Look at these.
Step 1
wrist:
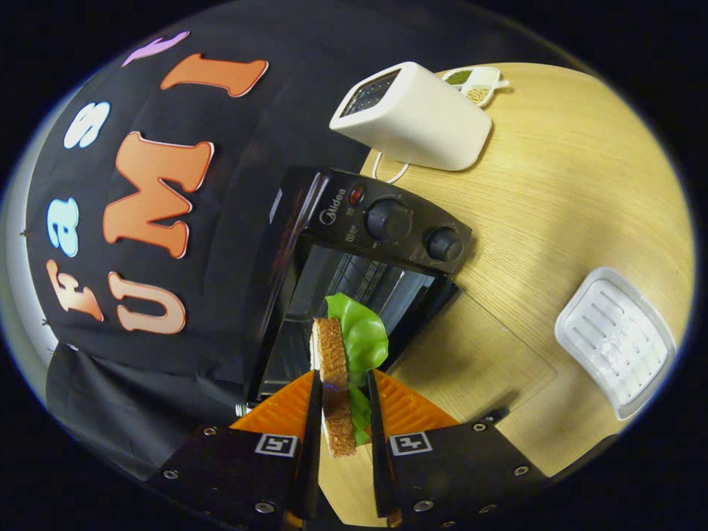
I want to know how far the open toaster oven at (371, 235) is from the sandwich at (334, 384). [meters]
0.118m
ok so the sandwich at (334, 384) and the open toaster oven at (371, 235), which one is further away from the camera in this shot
The open toaster oven
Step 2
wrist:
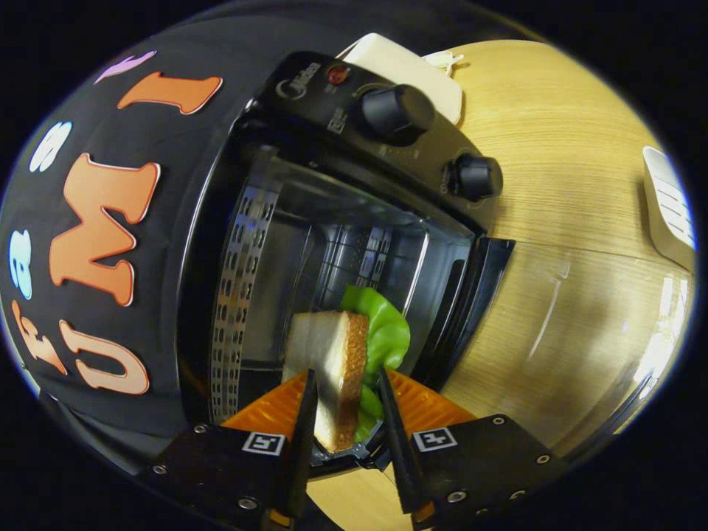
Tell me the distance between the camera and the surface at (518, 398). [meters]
0.128m
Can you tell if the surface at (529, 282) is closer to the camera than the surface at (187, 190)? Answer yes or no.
Yes
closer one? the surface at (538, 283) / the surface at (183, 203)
The surface at (538, 283)
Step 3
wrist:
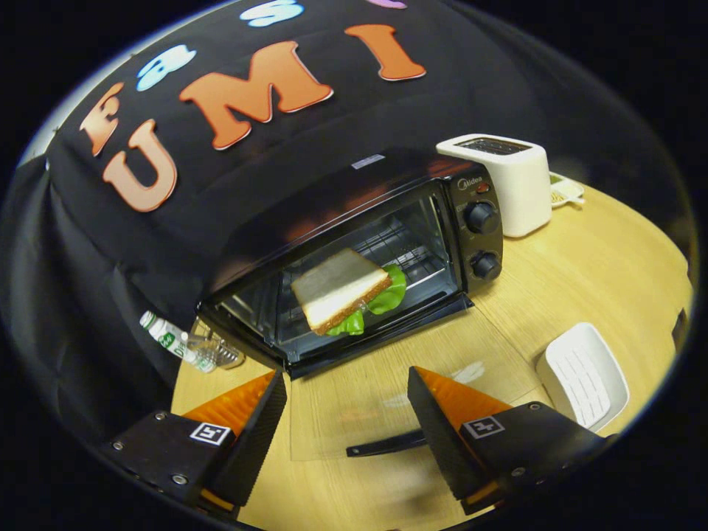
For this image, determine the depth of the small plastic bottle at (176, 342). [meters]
0.319m
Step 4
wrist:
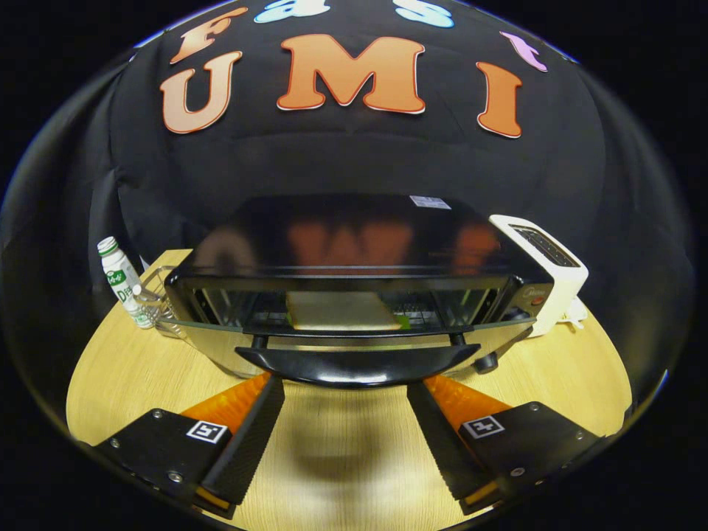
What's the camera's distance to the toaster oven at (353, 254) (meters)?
0.170m
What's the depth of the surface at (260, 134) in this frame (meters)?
0.474m
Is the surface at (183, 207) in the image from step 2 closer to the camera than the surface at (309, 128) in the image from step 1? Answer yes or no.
Yes
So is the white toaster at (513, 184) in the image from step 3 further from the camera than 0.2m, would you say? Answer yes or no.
Yes
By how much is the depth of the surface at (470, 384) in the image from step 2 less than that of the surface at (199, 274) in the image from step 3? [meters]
0.550m
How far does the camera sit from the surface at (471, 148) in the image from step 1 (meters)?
0.235m
